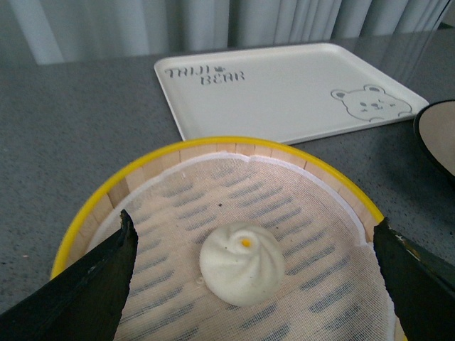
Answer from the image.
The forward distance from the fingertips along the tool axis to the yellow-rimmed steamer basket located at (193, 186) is 14 cm.
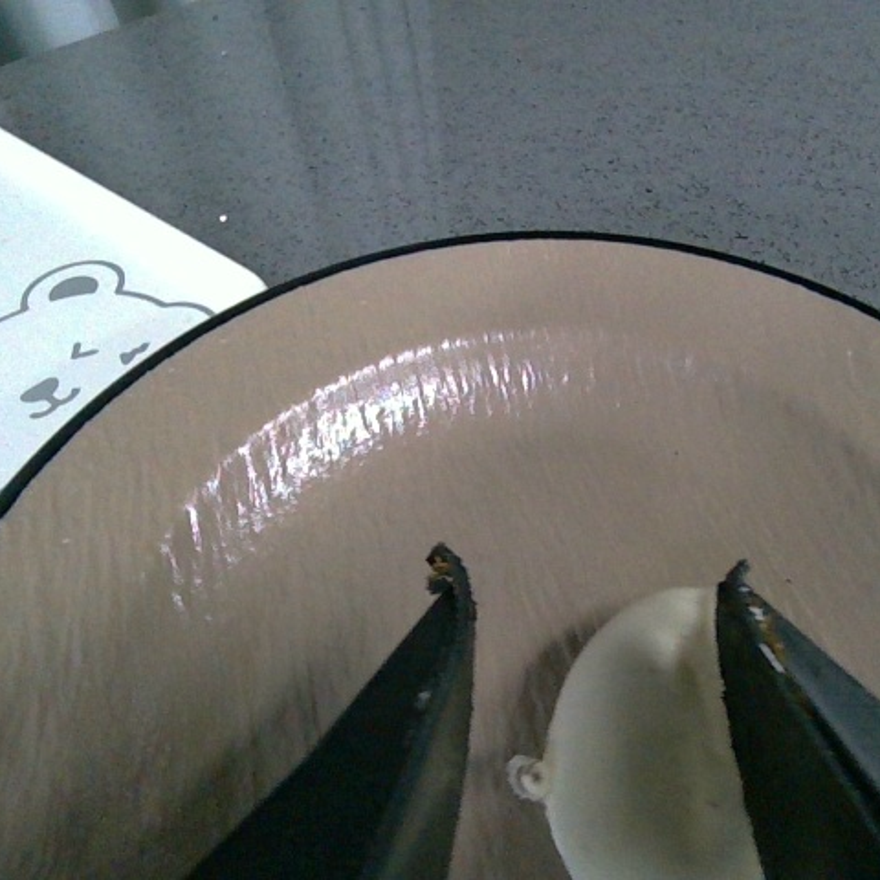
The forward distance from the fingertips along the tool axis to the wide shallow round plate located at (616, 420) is 8 cm.
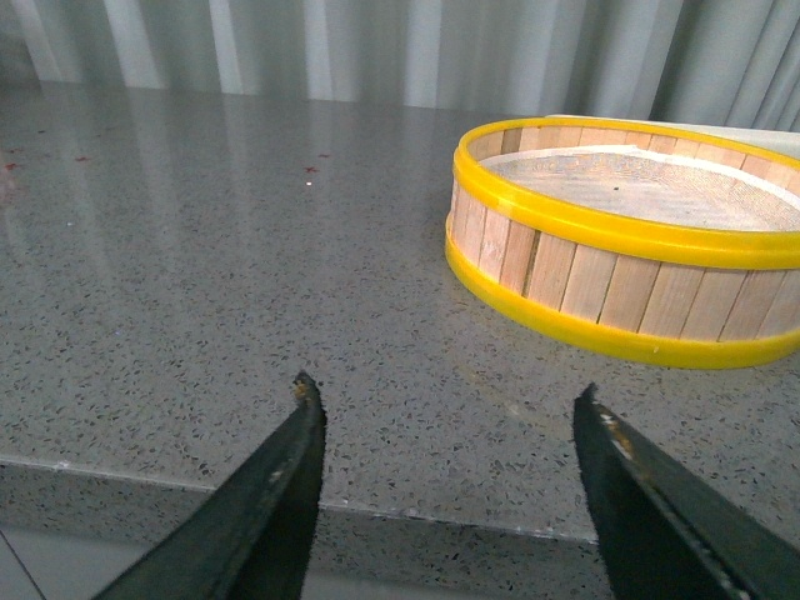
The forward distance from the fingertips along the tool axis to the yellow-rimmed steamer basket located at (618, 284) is 12 cm.
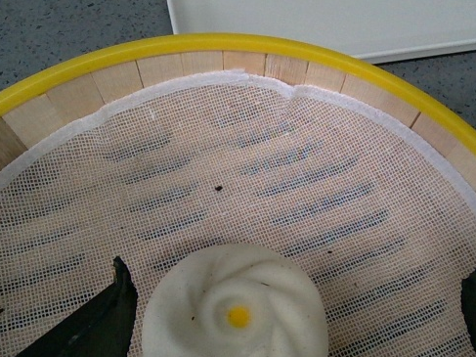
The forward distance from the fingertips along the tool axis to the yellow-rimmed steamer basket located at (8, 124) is 6 cm.
